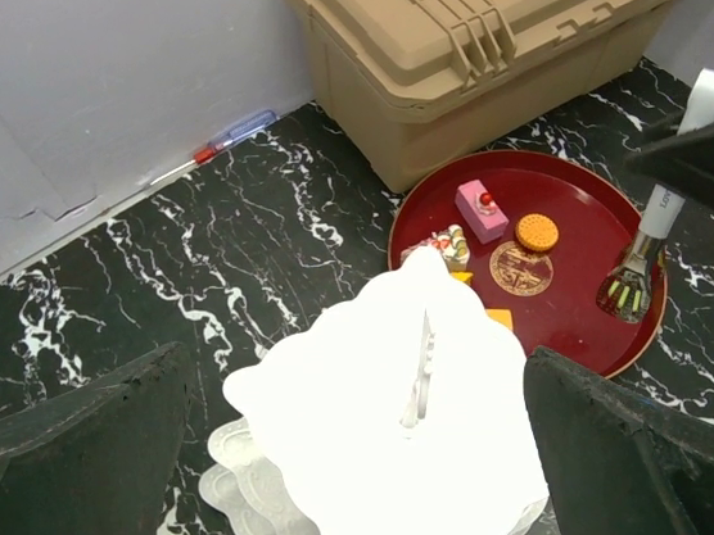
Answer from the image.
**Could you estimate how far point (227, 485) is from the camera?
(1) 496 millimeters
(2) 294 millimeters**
(1)

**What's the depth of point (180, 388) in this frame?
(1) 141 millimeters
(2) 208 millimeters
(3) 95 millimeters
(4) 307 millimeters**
(1)

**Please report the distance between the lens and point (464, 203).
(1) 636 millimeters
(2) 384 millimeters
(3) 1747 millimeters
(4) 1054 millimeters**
(1)

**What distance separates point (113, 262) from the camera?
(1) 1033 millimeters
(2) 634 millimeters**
(2)

